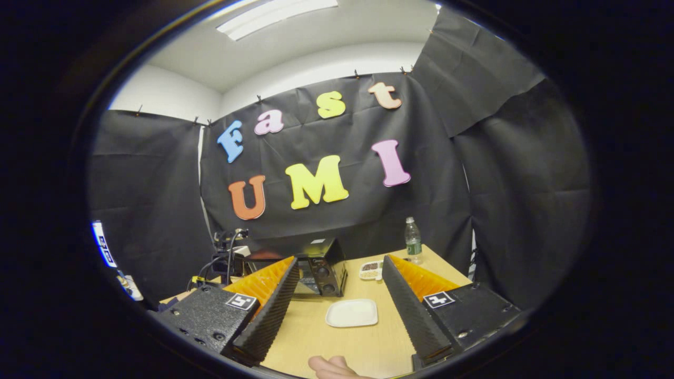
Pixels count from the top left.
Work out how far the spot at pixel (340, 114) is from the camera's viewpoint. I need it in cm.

101.5

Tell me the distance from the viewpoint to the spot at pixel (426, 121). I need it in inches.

35.3

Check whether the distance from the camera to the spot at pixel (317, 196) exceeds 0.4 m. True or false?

True.

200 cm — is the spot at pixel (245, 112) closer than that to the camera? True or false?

True.

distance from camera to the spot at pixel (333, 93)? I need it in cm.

102.9

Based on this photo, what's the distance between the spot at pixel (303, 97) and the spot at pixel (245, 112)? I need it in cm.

50.7

